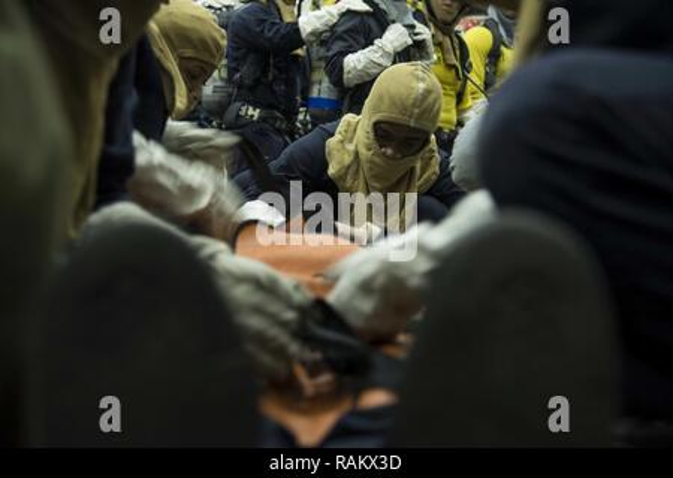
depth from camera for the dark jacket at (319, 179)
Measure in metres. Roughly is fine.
4.42 metres

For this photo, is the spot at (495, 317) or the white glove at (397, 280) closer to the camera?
The spot at (495, 317)

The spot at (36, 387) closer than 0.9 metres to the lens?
No

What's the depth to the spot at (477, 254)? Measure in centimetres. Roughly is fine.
217 centimetres

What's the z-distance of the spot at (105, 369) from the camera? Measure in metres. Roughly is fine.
2.21 metres

